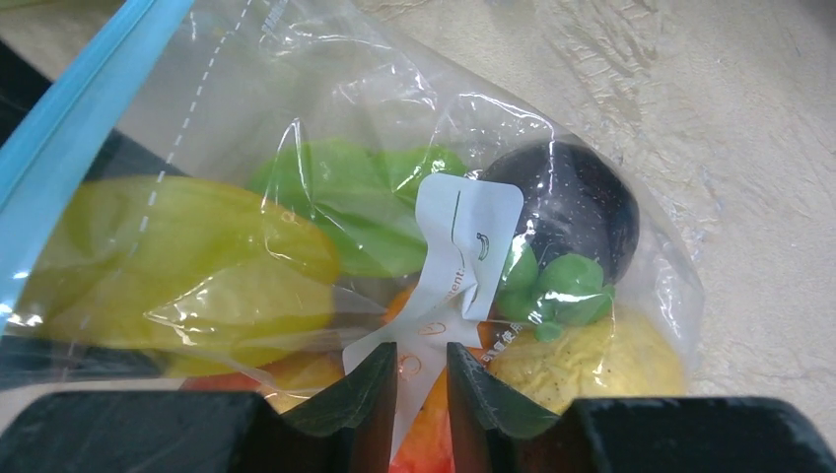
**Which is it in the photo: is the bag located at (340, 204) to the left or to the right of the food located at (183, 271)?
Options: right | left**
right

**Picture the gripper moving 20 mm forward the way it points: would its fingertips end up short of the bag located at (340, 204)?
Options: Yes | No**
Yes

